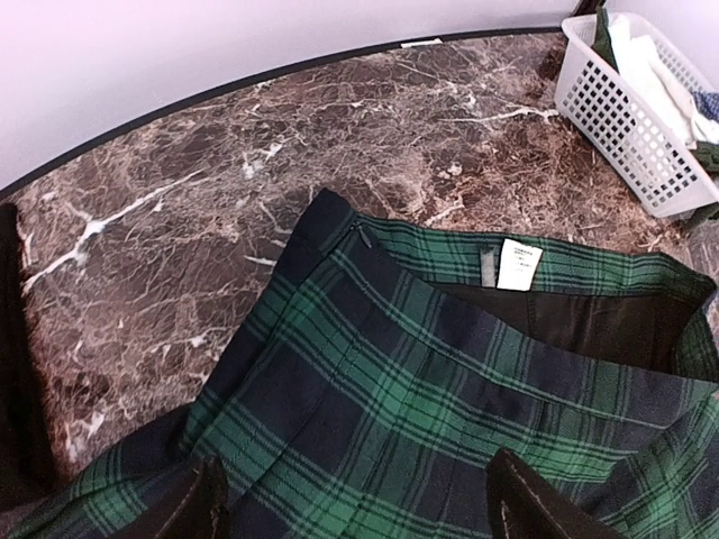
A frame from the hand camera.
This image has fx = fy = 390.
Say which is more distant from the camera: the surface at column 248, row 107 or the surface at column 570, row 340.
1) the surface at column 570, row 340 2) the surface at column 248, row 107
2
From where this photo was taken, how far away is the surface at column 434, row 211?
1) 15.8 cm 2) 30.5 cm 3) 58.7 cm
2
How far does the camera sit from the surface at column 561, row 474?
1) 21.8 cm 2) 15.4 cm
1
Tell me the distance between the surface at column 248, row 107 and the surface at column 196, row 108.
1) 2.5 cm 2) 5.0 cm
2
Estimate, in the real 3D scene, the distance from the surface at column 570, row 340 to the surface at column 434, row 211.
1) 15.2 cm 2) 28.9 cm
1
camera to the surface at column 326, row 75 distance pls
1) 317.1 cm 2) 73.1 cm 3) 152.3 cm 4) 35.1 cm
4
